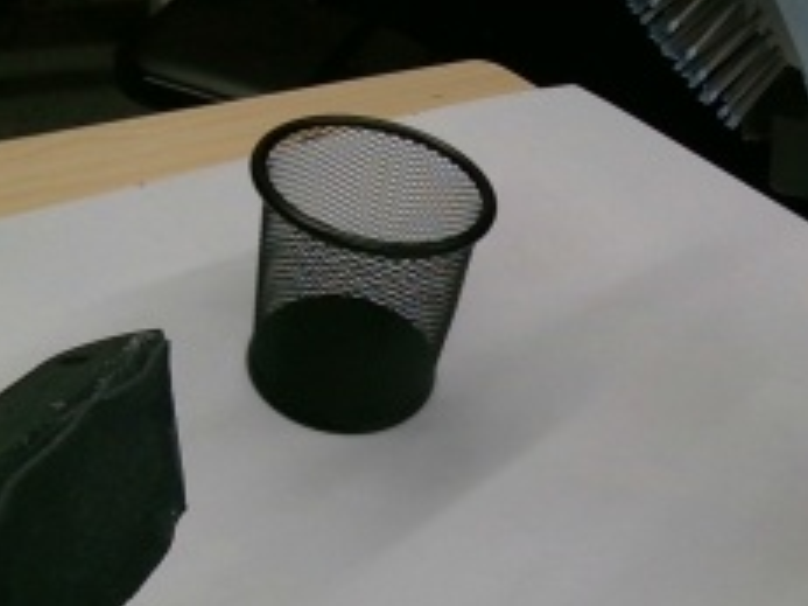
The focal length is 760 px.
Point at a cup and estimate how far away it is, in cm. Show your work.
Position in the image: (379, 201)
Opposite edges: (369, 429), (375, 121)
Size in pixels = √((375 - 369)² + (429 - 121)²) = 308 px
Real size ≈ 12.6 cm
Distance from the camera = focal length · real size / size in pixels = 760 · 12.6 / 308 = 31.1 cm
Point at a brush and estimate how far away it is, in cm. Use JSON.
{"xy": [750, 5], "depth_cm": 15.3}
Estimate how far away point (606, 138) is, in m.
0.592
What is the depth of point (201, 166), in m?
0.469
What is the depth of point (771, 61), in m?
0.167
